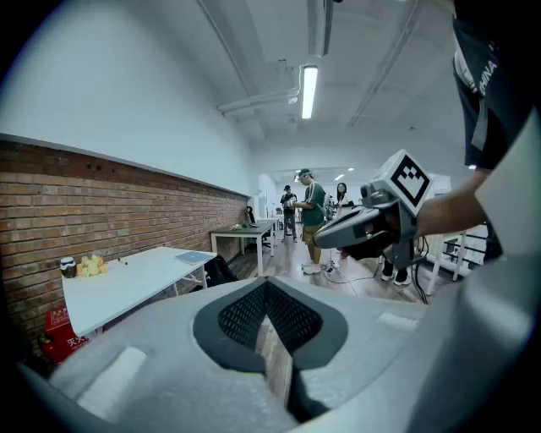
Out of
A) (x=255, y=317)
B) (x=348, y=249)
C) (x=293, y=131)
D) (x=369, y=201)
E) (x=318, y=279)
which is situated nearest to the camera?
(x=255, y=317)

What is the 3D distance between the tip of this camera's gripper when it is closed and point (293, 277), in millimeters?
2022

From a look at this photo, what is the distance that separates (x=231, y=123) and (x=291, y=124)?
1.54 m

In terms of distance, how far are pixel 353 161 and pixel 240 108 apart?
310.1cm

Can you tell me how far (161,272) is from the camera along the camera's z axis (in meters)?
0.49

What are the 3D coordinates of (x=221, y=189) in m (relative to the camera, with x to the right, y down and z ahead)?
(-0.841, -0.441, 2.199)

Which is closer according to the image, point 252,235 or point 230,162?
point 252,235

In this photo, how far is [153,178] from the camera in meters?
0.94

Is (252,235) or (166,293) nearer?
(166,293)

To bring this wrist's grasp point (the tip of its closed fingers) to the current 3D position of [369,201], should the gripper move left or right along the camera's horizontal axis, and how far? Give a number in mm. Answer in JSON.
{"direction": "right", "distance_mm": 154}

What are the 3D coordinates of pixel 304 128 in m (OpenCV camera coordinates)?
(1.042, -2.444, 3.144)

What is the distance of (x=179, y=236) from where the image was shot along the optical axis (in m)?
1.26

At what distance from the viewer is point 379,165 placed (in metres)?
2.84

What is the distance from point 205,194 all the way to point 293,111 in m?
2.47

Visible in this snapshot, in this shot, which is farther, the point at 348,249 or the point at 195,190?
the point at 195,190

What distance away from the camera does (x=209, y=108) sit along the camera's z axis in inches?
59.13

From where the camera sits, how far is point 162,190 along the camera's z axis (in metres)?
1.06

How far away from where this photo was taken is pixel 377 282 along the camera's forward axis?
1385mm

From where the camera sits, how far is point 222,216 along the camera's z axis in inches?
87.82

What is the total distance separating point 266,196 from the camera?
4.48 meters

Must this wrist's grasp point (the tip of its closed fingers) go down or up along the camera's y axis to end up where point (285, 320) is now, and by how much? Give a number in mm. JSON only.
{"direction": "down", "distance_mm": 29}

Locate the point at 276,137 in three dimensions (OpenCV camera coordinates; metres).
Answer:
(0.257, -2.208, 3.336)

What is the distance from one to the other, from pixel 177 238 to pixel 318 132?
398.5cm

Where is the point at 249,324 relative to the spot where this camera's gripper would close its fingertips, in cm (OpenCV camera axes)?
(-2.2, 3.3, -2.9)

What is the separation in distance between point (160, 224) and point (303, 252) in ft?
9.21

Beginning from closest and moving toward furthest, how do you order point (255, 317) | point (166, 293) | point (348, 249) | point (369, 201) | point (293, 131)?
point (255, 317) → point (369, 201) → point (348, 249) → point (166, 293) → point (293, 131)

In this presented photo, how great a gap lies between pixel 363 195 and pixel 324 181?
5.46m
